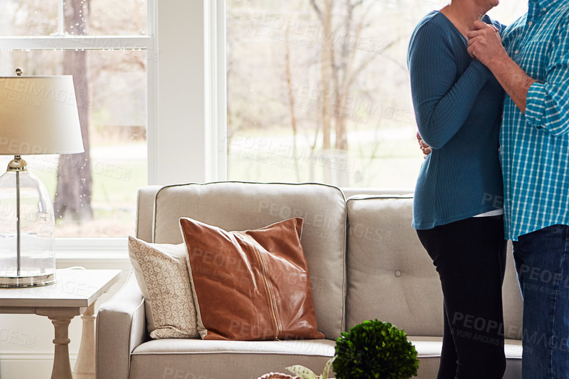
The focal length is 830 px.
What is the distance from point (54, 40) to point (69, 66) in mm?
127

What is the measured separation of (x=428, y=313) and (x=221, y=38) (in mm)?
1528

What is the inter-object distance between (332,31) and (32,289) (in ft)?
5.58

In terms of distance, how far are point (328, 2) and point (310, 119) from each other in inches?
20.1

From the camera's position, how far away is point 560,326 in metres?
1.86

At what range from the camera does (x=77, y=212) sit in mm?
3675

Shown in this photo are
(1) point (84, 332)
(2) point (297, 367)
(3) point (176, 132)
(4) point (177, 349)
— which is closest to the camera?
(2) point (297, 367)

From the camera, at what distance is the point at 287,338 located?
8.88 ft

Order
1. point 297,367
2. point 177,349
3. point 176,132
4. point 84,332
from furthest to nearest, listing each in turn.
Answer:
point 176,132
point 84,332
point 177,349
point 297,367

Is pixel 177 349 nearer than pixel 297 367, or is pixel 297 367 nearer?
pixel 297 367

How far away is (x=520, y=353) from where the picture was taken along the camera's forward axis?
2521 mm

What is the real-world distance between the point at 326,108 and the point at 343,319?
1.08 metres

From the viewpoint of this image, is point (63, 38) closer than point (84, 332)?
No

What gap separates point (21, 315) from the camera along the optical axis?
3562 mm

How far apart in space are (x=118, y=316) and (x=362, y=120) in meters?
1.57

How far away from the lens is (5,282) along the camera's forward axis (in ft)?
8.72

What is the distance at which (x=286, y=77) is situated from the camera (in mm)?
3614

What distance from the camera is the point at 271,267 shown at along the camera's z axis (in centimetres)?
272

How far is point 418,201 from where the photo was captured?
80.1 inches

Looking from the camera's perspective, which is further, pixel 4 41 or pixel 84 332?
pixel 4 41

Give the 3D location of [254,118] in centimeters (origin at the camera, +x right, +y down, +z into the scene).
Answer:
(-13, -31, 365)

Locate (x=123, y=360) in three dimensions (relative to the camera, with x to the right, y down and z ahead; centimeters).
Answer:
(-47, 49, 244)

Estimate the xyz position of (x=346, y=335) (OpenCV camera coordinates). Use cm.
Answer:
(13, 30, 170)
